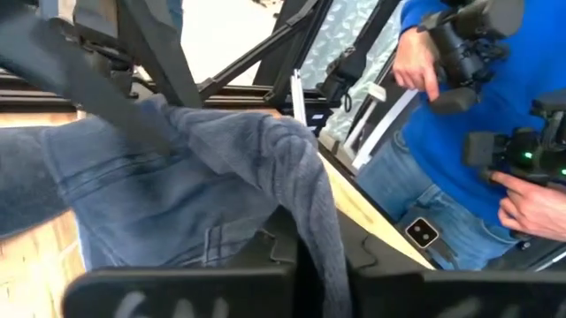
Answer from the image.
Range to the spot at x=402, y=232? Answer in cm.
53.5 cm
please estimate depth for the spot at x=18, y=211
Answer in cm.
27.1 cm
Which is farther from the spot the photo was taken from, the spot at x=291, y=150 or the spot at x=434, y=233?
the spot at x=434, y=233
